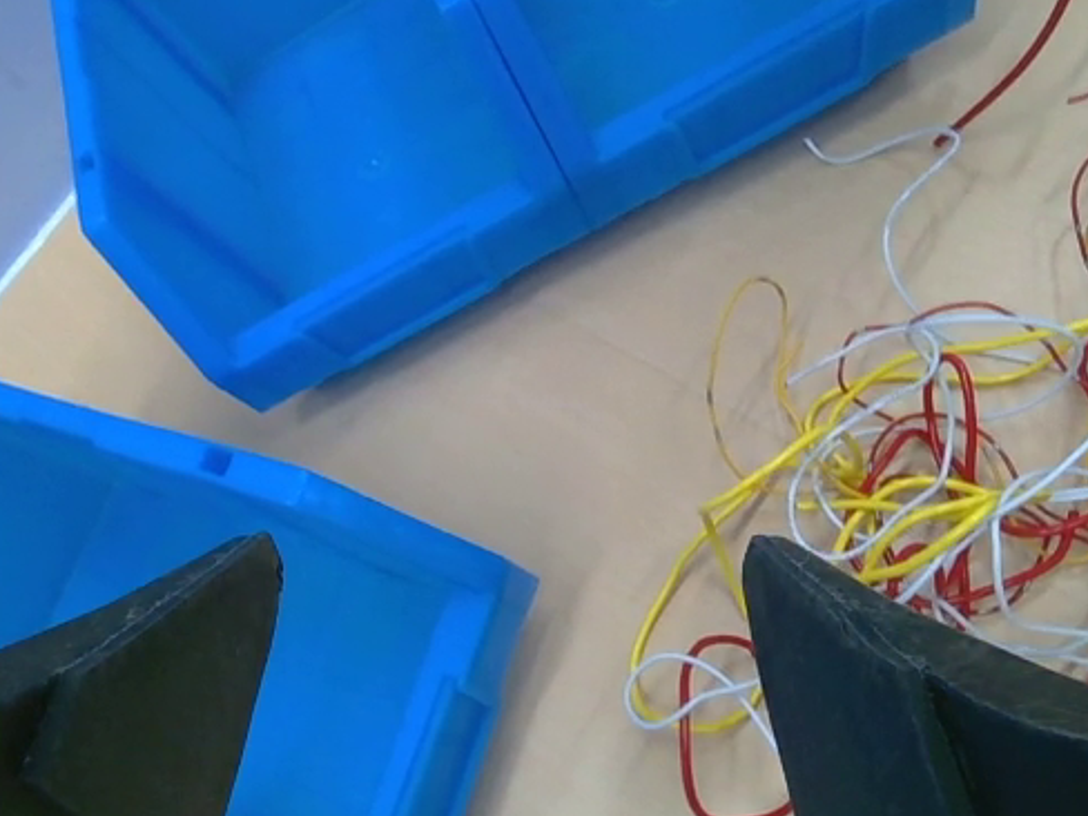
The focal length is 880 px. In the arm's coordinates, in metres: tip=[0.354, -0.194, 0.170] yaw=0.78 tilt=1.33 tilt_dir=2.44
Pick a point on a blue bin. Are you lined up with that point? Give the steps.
Blue bin: at (30, 509)
Where the gripper would land if lowered vertically: (699, 689)
Error right in the image ≈ -0.263 m
Error up in the image ≈ 0.083 m
Image right, in the arm's axes = (cos(yaw), sin(yaw)) = (cos(0.78), sin(0.78)) = (0.711, 0.703)
Image up, in the arm's axes = (-sin(yaw), cos(yaw)) = (-0.703, 0.711)
Move = error right · image right + error up · image up = -0.263 · (0.711, 0.703) + 0.083 · (-0.703, 0.711) = (-0.245, -0.126) m
Target = tip + move = (0.354, -0.194) + (-0.245, -0.126) = (0.109, -0.320) m
Length of the move = √((-0.245)² + (-0.126)²) = 0.276 m
Lined up (within 0.02 m)? 0.276 ≥ 0.02, so no
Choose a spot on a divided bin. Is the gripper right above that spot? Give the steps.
Divided bin: at (342, 119)
Where the gripper would land if lowered vertically: (699, 689)
Error right in the image ≈ -0.148 m
Error up in the image ≈ 0.279 m
Image right, in the arm's axes = (cos(yaw), sin(yaw)) = (cos(0.78), sin(0.78)) = (0.711, 0.703)
Image up, in the arm's axes = (-sin(yaw), cos(yaw)) = (-0.703, 0.711)
Move = error right · image right + error up · image up = -0.148 · (0.711, 0.703) + 0.279 · (-0.703, 0.711) = (-0.301, 0.094) m
Target = tip + move = (0.354, -0.194) + (-0.301, 0.094) = (0.053, -0.100) m
Length of the move = √((-0.301)² + 0.094²) = 0.315 m
Lined up (within 0.02 m)? 0.315 ≥ 0.02, so no
